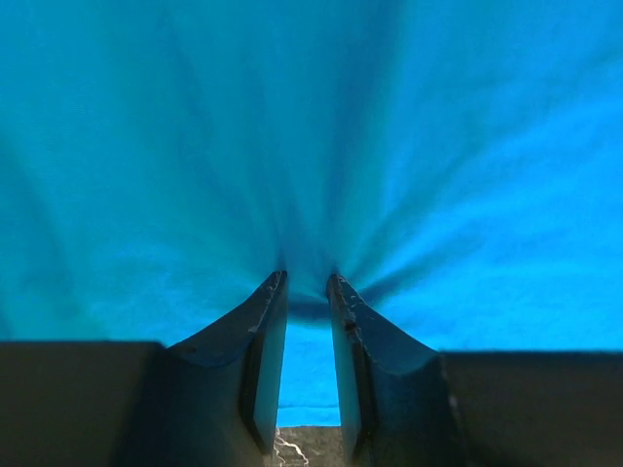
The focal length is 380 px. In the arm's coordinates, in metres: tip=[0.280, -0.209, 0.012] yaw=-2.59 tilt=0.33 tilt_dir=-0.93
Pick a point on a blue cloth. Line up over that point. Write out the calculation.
Blue cloth: pixel (422, 148)
Spot straight below the gripper: (308, 279)
Offset right in the picture ~ 0.038 m
Offset up in the picture ~ 0.054 m
Picture right, in the arm's axes = (cos(yaw), sin(yaw)) = (cos(-2.59), sin(-2.59)) = (-0.852, -0.524)
Picture up, in the arm's axes = (-sin(yaw), cos(yaw)) = (0.524, -0.852)
Move = offset right * picture right + offset up * picture up = 0.038 * (-0.852, -0.524) + 0.054 * (0.524, -0.852) = (-0.004, -0.066) m
Goal = tip + move = (0.280, -0.209) + (-0.004, -0.066) = (0.276, -0.275) m
Length of the move = sqrt((-0.004)**2 + (-0.066)**2) = 0.066 m
Already lined up (within 0.02 m)? 0.066 >= 0.02, so no
